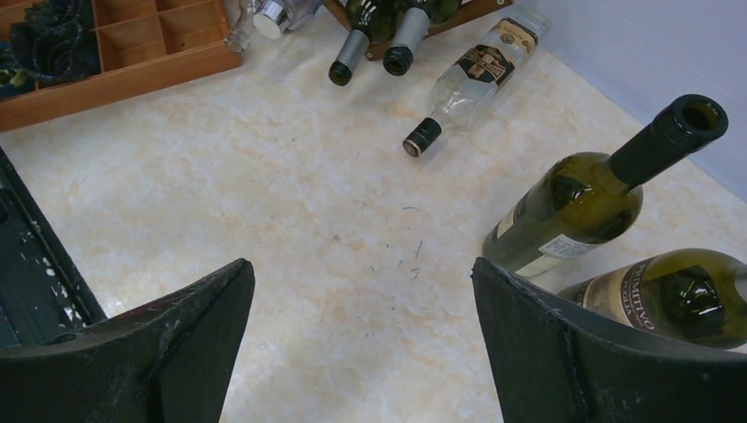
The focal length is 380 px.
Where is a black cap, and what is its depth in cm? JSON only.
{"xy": [426, 132], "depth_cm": 47.9}
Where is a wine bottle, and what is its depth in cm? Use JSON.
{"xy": [676, 295], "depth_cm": 27.0}
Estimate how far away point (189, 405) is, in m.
0.095
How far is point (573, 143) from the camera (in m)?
0.530
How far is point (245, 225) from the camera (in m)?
0.482
